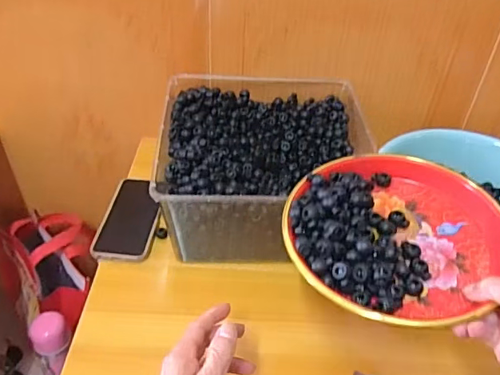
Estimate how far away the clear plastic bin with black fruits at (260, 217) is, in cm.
76.3
